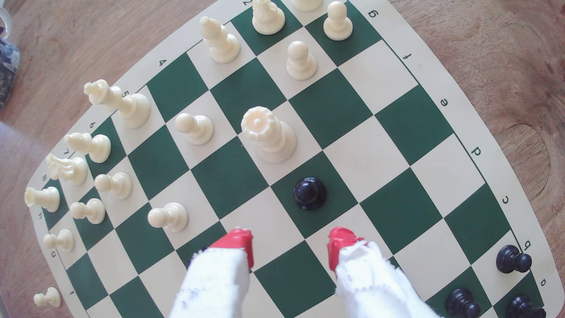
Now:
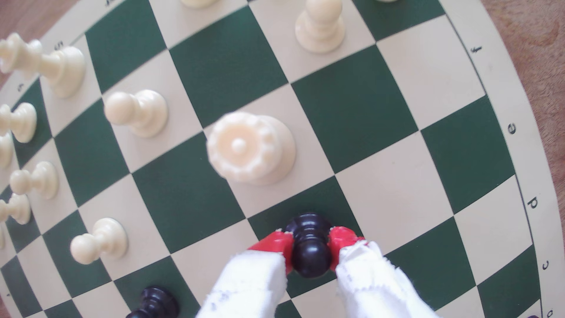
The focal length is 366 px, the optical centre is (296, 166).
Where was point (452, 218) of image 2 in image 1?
[409, 169]
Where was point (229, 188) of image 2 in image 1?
[256, 168]
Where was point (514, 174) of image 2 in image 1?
[453, 133]
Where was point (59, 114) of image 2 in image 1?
[131, 139]
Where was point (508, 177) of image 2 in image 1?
[448, 136]
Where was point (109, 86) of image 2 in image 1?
[171, 117]
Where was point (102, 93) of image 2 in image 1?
[166, 121]
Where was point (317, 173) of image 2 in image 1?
[311, 151]
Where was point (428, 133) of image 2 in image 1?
[380, 115]
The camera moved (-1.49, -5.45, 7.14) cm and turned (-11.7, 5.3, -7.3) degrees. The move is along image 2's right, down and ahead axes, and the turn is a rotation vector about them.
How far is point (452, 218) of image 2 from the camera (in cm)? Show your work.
Match in image 1: (409, 169)
Lens distortion: too large to triangulate
Estimated depth: about 13.5 cm
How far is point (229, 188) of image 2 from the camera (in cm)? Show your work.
Match in image 1: (256, 168)
Lens distortion: small
Without the rotation = (256, 168) rotated by (11.7, -5.3, 7.3) degrees = (225, 84)
Shift in y = 84 - 188 = -104 px
Pixels from centre = 84 - 166 = -82 px
Depth = (focal length * move down - pixels from centre * move ahead) / shift = (366 * (-5.45) - (-82) * 7.14) / (-104) = (-1994.7 - (-585.48)) / (-104) = -1409.22 / (-104) = 13.6 cm
